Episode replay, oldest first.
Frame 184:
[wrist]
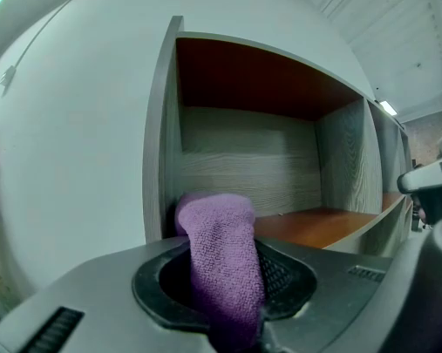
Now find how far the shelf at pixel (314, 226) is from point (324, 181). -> 15.3 cm
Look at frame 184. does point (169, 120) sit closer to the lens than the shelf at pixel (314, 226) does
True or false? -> true
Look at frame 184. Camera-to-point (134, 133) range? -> 20.4 cm
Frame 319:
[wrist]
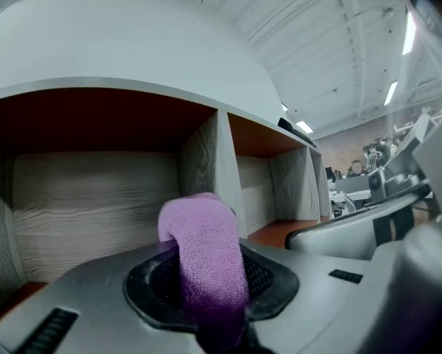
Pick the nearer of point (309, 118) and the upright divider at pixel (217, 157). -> the upright divider at pixel (217, 157)
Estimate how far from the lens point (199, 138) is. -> 14.9 cm
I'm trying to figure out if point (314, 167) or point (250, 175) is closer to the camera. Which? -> point (250, 175)
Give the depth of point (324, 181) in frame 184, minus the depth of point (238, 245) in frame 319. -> 15.8 cm
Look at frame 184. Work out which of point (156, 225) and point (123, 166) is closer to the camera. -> point (156, 225)
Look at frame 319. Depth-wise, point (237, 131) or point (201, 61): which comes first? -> point (237, 131)
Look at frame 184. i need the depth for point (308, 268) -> 5.0 cm
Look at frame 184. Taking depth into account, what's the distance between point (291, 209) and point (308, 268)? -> 22.0 cm
